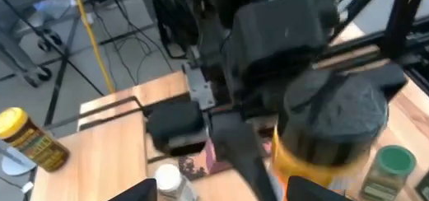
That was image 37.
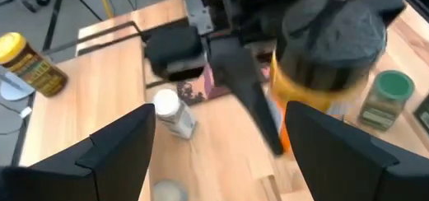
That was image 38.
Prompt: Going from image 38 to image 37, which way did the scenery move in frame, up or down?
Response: down

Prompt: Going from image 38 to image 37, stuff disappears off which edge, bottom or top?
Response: bottom

